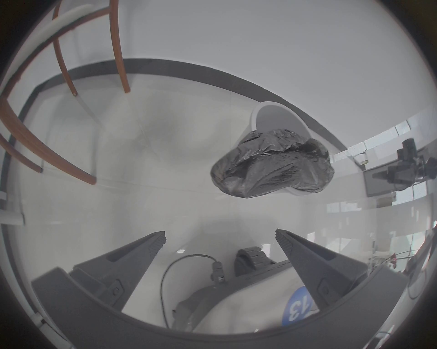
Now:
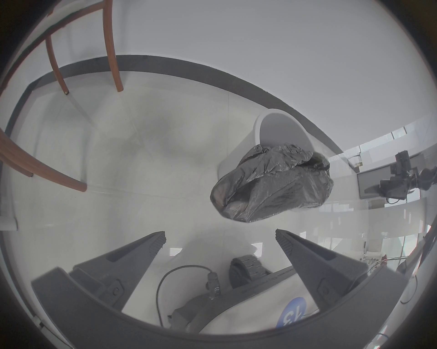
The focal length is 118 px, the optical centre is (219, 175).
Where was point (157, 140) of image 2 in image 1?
[164, 137]
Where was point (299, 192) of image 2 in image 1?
[297, 174]
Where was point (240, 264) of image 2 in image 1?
[245, 254]
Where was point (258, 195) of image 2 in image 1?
[255, 173]
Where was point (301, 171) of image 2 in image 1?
[297, 156]
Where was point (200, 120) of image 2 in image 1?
[203, 118]
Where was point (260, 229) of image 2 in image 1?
[265, 222]
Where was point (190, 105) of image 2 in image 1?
[194, 104]
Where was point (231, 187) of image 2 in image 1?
[229, 163]
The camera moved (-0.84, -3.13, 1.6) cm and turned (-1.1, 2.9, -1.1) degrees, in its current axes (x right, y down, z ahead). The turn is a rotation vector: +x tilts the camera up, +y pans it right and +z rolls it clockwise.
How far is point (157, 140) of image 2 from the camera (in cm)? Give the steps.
In image 1: (164, 137)
Lens distortion: too large to triangulate
Depth ≈ 35.3 cm
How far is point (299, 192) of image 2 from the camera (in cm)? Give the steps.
In image 1: (297, 174)
Lens distortion: too large to triangulate
Depth ≈ 16.6 cm
